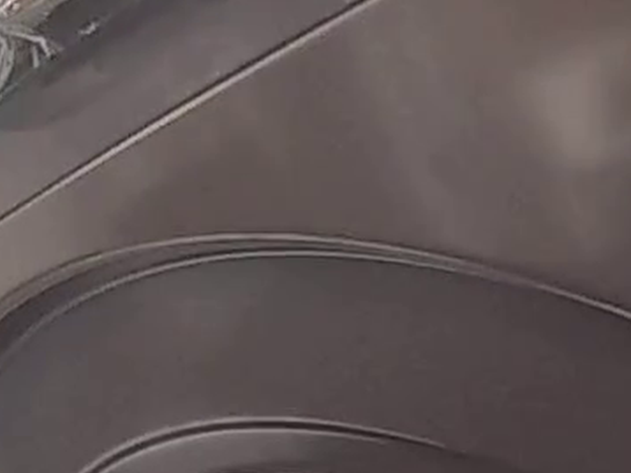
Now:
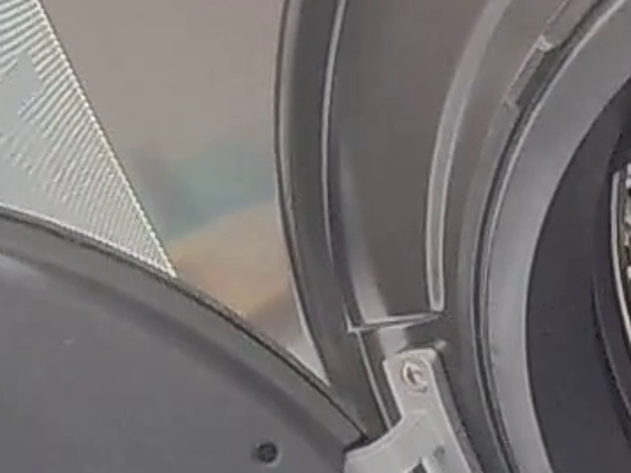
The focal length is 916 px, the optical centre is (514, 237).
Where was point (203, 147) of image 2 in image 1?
out of view
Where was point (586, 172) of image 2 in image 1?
out of view
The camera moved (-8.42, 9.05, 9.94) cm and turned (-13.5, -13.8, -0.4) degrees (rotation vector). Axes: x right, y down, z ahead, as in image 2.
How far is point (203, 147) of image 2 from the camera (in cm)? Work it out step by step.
Match in image 1: out of view, so can't triangulate
Estimated depth ≈ 30.4 cm
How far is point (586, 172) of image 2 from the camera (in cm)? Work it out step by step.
Match in image 1: out of view, so can't triangulate
Estimated depth ≈ 24.4 cm
